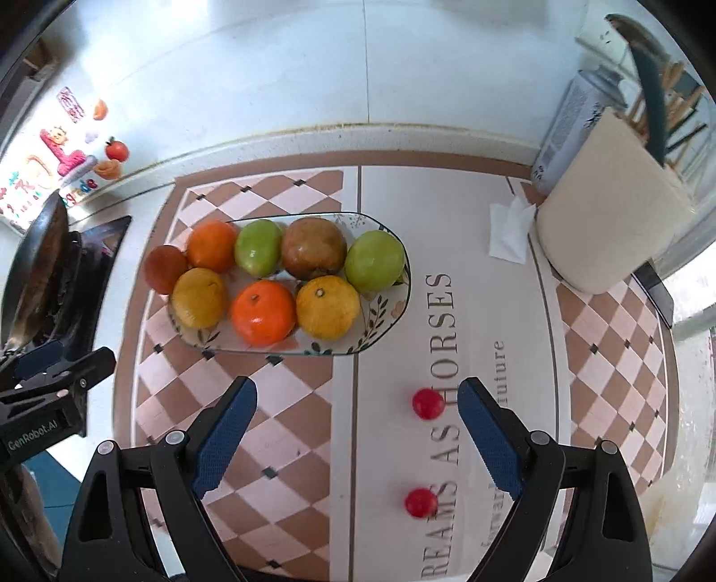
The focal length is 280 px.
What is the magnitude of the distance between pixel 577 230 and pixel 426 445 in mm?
284

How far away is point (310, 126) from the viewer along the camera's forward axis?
0.338 meters

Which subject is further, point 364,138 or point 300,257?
point 364,138

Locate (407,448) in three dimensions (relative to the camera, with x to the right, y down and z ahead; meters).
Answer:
(0.048, 0.137, 0.235)

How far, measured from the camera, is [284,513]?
21.4cm

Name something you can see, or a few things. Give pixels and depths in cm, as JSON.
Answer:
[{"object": "counter", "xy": [455, 216], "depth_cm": 32.2}, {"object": "dark red orange", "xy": [164, 269], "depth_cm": 23.6}]

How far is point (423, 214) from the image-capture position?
325mm

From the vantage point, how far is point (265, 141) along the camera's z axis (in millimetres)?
343

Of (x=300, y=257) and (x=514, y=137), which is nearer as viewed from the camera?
(x=300, y=257)

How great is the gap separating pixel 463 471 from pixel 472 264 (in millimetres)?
225

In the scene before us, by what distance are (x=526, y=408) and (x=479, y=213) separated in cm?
24.5

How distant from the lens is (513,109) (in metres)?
0.271

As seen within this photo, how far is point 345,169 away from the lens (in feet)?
1.178

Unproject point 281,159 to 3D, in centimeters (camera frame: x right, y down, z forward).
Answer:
(-11.5, -22.2, 37.2)

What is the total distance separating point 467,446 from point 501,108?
1.408 feet

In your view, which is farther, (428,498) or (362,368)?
(362,368)

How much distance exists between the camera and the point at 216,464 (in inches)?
2.81

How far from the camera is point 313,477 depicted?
22.8 cm
